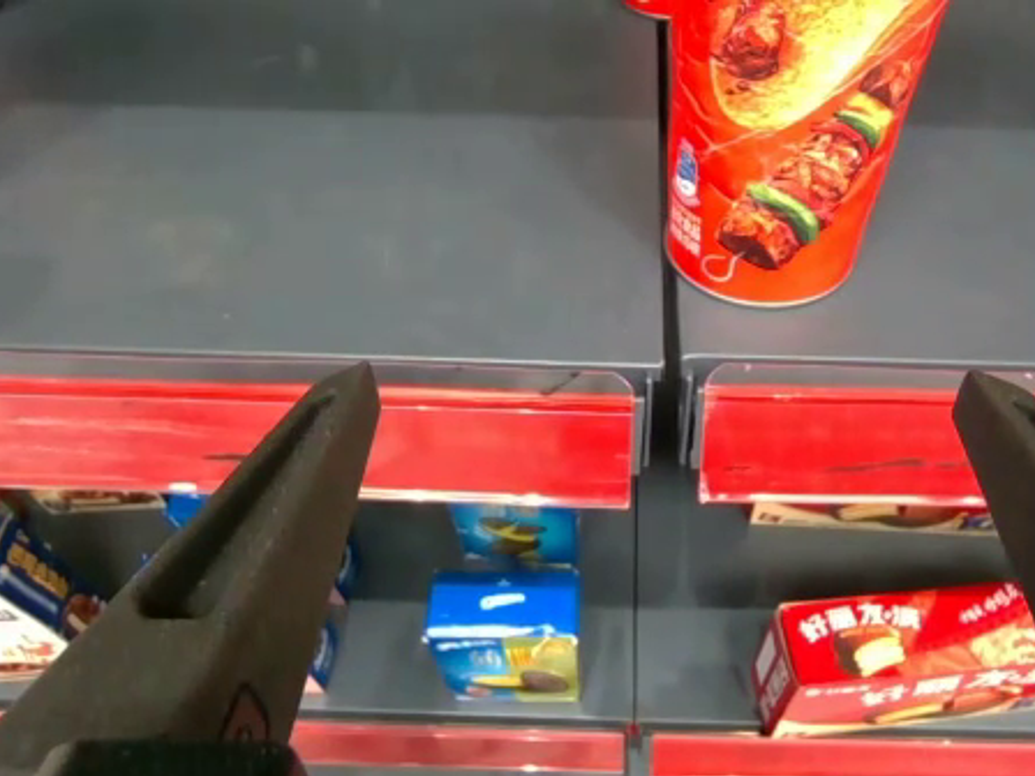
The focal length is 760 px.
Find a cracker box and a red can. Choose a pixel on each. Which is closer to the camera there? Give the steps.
Cracker box: pixel (876, 659), depth ≈ 44.1 cm
Red can: pixel (798, 70), depth ≈ 18.6 cm
Depths: 18.6 < 44.1
Closer: red can
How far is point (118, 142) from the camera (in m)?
0.307
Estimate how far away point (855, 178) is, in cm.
21.1
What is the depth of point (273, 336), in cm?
24.1
